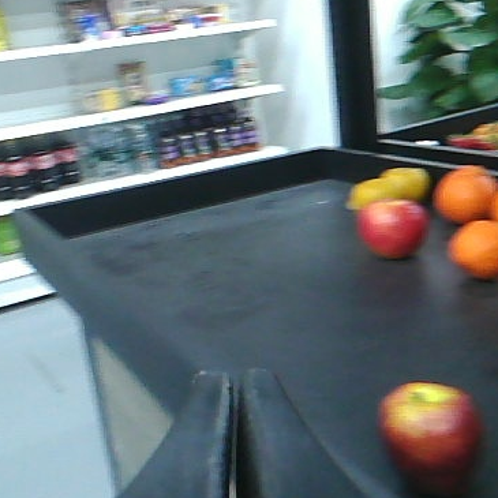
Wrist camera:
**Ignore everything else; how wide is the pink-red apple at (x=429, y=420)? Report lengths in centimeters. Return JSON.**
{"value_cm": 7.2}

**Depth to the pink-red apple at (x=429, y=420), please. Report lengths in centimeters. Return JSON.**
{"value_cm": 48.7}

